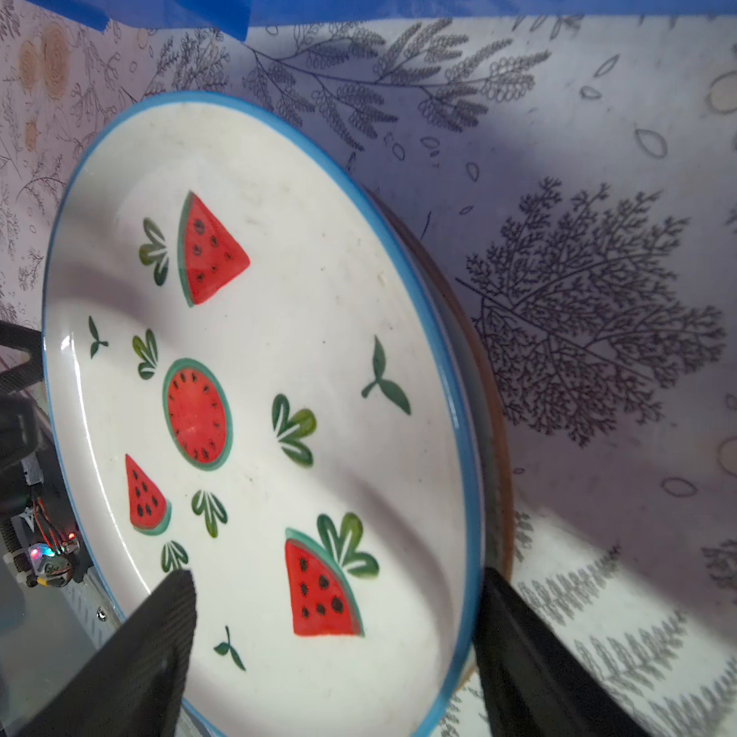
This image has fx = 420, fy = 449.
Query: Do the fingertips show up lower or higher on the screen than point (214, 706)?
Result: Higher
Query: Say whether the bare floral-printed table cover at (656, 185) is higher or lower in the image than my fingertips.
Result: Higher
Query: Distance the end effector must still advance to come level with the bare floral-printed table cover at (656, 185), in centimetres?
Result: Approx. 3.9 cm
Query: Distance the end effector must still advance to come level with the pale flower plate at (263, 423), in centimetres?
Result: Approx. 5.1 cm
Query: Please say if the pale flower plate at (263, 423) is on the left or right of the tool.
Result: Left
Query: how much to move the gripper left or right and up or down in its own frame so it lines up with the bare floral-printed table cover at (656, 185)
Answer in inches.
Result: 3.0 in to the right, 3.1 in up
